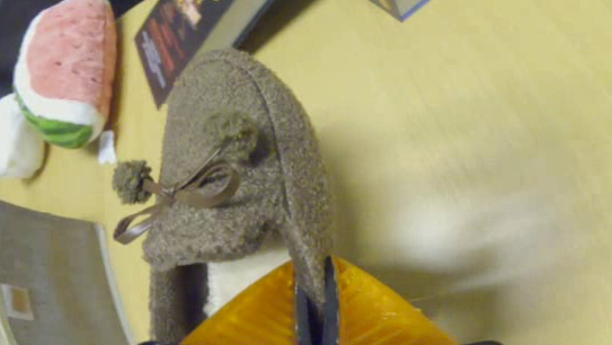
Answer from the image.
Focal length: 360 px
the watermelon-slice plush located at (x=68, y=67)-the wooden table located at (x=559, y=117) closer to camera: the wooden table
farther target (the spot at (x=85, y=280), the spot at (x=482, y=276)): the spot at (x=85, y=280)
3D distance between the wooden table located at (x=559, y=117) and the watermelon-slice plush located at (x=68, y=67): 21.8 inches
farther object (the spot at (x=98, y=164) | the spot at (x=238, y=10)): the spot at (x=98, y=164)
camera-nearest of the spot at (x=382, y=107) and the spot at (x=543, y=161): the spot at (x=543, y=161)
lens-to-spot at (x=436, y=63) distance: 11.8 inches
Euclidean the spot at (x=85, y=280)–the spot at (x=98, y=164): 7.4 inches
